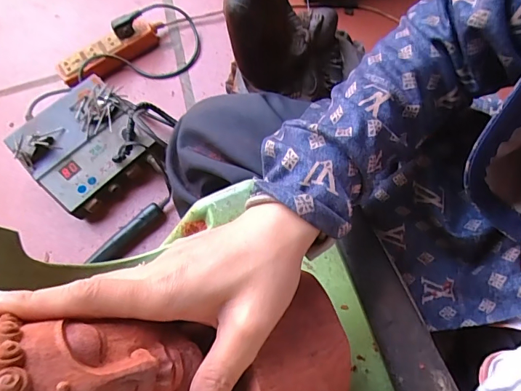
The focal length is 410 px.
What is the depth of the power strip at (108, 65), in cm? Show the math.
Endpoints: (60, 78), (160, 23)
Physical span: about 21.6 cm
Span in the image = sqrt((160 - 60)^2 + (78 - 23)^2) = 114 px
Depth = focal length * physical span / span in the image = 410 * 21.6 / 114 = 77.7 cm
